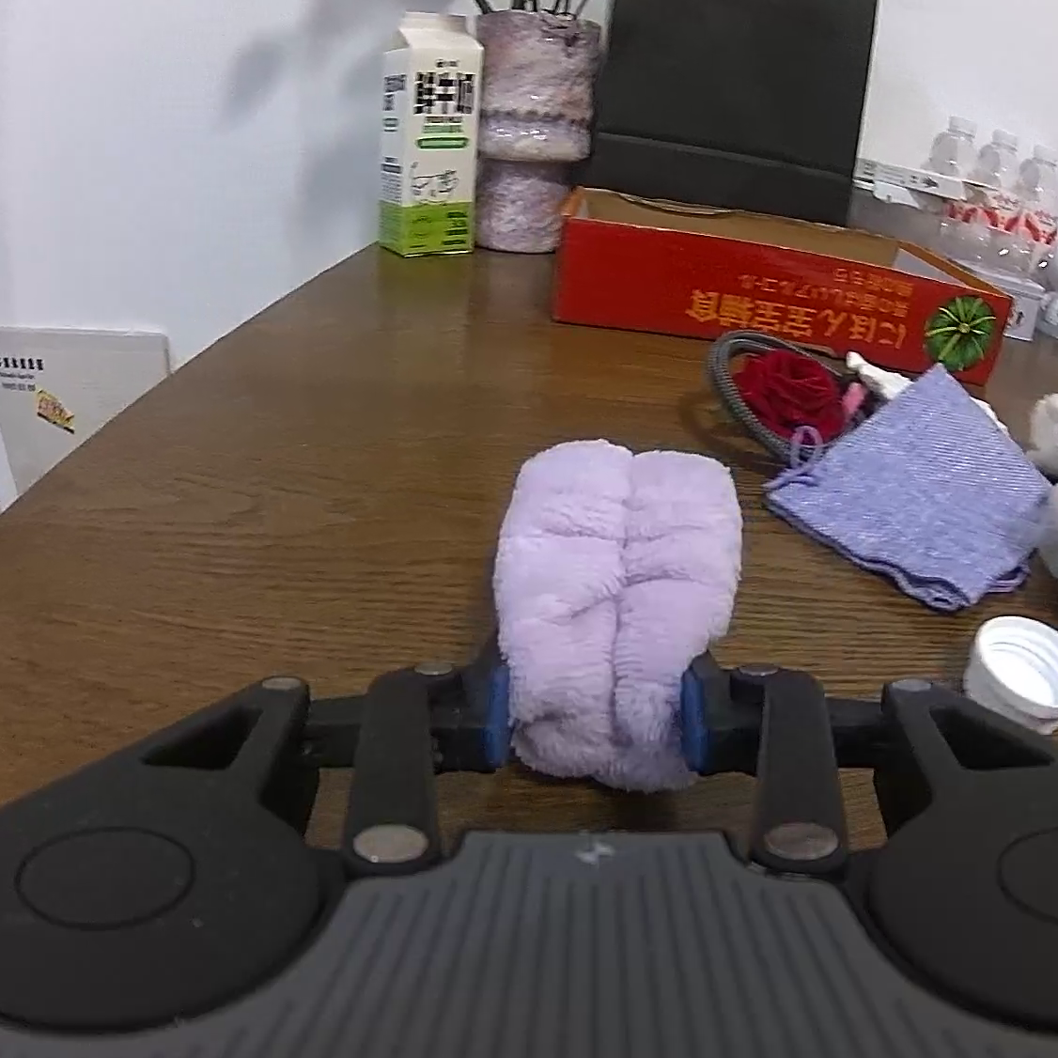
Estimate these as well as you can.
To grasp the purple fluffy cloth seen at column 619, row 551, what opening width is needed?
approx. 44 mm
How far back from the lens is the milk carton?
approx. 537 mm
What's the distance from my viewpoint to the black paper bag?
approx. 581 mm
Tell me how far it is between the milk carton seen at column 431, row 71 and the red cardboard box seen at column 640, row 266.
approx. 299 mm
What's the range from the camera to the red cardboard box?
approx. 436 mm
